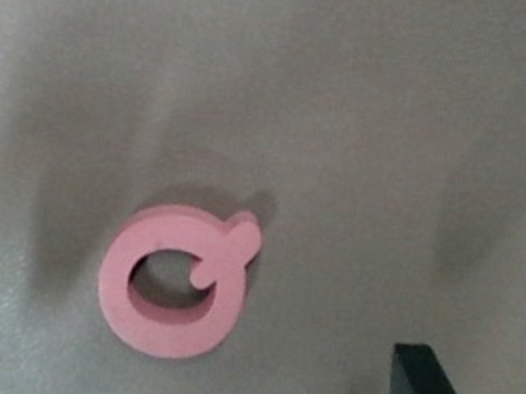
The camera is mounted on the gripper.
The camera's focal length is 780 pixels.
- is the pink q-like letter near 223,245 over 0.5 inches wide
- Yes.
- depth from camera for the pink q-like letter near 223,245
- 166 millimeters.
